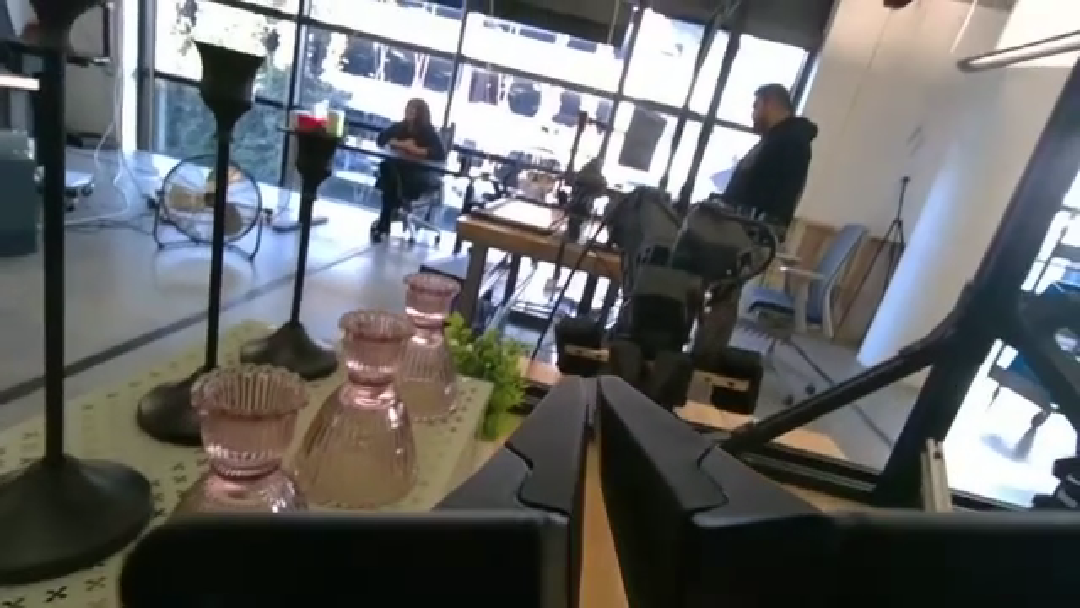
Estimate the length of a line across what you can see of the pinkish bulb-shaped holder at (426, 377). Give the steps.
Real span ≈ 10.2 cm
Edges: (425, 420), (430, 274)
Span in pixels = √((430 - 425)² + (420 - 274)²) = 146 px
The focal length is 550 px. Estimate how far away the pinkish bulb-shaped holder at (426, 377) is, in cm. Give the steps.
Distance from the camera = focal length × real span / span in pixels = 550 × 10.2 / 146 = 38.4 cm
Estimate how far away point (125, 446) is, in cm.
29.0
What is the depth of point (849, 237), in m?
3.32
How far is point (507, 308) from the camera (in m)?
2.81
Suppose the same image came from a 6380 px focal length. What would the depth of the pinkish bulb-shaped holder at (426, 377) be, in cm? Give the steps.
Distance from the camera = focal length × real span / span in pixels = 6380 × 10.2 / 146 = 445.7 cm
